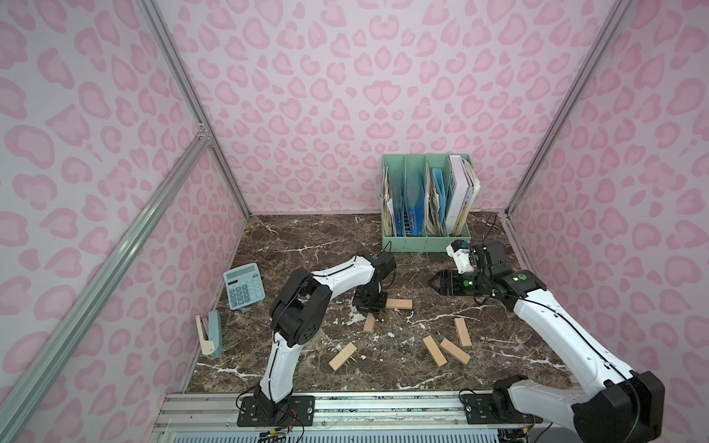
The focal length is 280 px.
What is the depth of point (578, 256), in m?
0.900
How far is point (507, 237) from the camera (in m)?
1.161
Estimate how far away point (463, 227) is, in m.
1.094
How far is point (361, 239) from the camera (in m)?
1.142
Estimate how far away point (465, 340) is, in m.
0.867
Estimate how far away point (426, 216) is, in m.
1.037
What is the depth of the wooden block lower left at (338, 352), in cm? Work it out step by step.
Real size: about 8.7 cm
Opposite edges: (328, 362), (349, 341)
Size in the image = sqrt((349 - 328)^2 + (362 - 341)^2) = 30 px
Distance = focal length * real size / size in the image = 280 * 8.7 / 30 = 81.2 cm
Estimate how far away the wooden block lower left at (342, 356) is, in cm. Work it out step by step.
Real size: about 9.1 cm
Opposite edges: (331, 367), (353, 344)
Size in the image = sqrt((353 - 331)^2 + (367 - 344)^2) = 32 px
Distance = focal length * real size / size in the image = 280 * 9.1 / 32 = 79.6 cm
